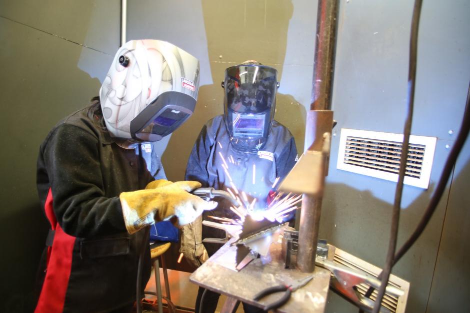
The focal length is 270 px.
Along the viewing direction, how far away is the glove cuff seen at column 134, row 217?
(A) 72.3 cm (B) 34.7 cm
A
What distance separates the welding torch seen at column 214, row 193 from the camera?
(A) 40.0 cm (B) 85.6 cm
B
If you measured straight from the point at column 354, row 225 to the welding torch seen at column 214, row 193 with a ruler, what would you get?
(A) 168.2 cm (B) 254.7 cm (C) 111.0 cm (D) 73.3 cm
D
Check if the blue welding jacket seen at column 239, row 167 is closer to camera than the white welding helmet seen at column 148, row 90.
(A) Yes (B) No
B
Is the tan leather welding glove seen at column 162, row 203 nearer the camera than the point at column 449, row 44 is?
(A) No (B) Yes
B
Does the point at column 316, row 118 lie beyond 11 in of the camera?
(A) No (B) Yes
B
